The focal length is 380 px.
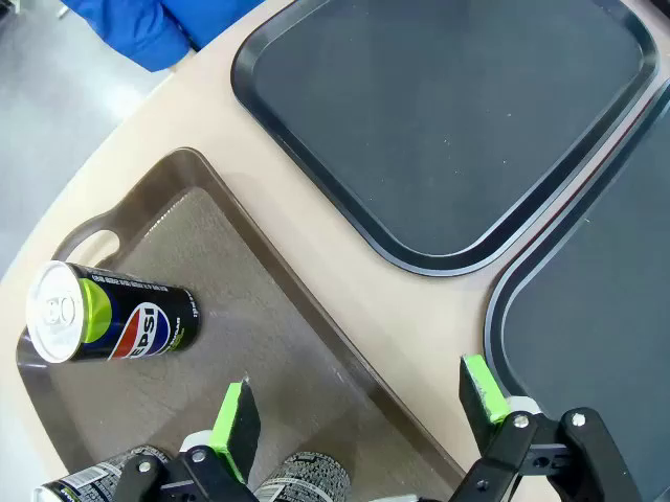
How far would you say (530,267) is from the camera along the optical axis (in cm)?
23.0

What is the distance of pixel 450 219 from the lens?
24.1 centimetres

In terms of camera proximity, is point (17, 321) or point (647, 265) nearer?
point (647, 265)

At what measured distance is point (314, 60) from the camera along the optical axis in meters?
0.268

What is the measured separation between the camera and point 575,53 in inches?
9.40

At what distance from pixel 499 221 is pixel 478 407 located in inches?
6.38

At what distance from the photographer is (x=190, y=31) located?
1.104ft

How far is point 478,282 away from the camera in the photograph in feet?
0.773

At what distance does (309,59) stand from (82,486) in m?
0.342

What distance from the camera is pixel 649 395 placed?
205 millimetres

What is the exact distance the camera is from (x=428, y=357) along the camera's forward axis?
235 mm

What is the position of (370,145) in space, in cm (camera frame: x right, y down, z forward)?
(1.9, -8.7, 25.4)

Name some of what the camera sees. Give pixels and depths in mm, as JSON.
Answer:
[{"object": "blue-labelled can", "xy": [110, 325], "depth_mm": 160}]

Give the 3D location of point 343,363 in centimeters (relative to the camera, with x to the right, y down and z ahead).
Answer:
(0.1, 6.0, 23.9)

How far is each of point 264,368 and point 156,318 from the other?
8.2 cm

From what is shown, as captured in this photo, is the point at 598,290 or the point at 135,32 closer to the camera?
the point at 598,290

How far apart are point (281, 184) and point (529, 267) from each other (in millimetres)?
181

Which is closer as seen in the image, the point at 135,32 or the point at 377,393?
the point at 377,393
